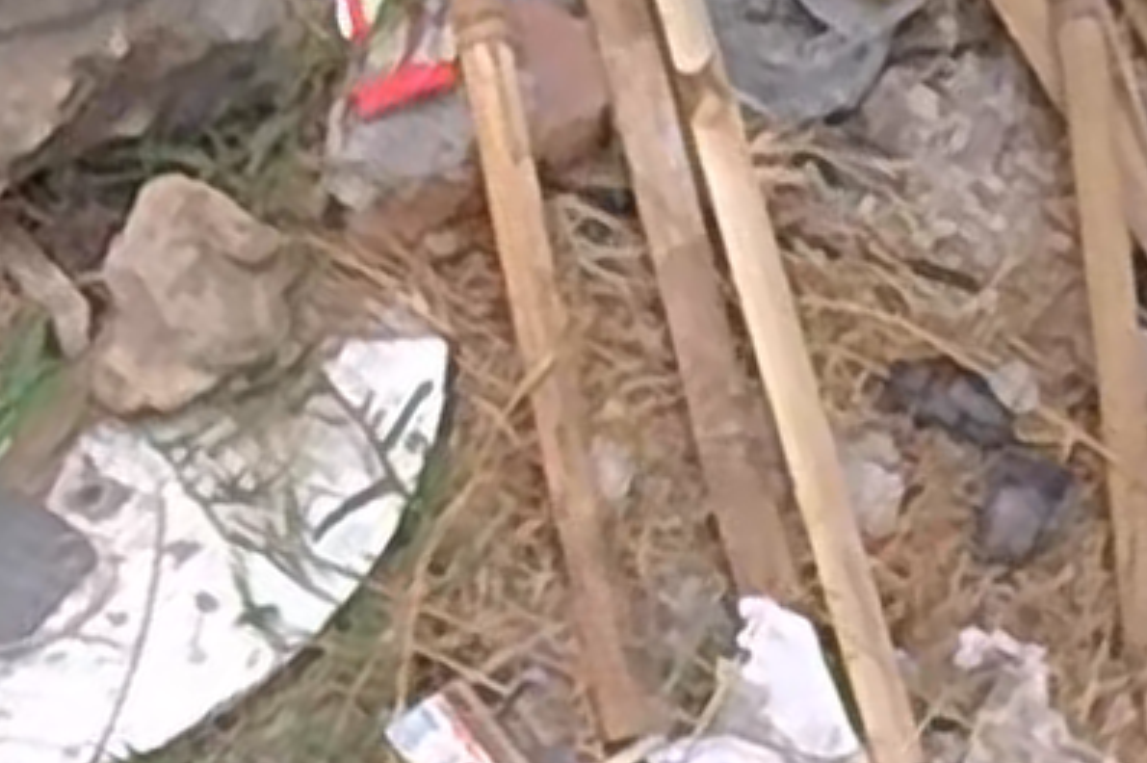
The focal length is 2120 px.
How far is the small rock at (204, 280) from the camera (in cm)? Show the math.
Edges: (177, 173), (177, 414)
True size ≈ 10.0 cm
Size in pixels = 414 − 173 = 241 px
Depth = focal length × true size / size in pixels = 2120 × 10.0 / 241 = 88.0 cm
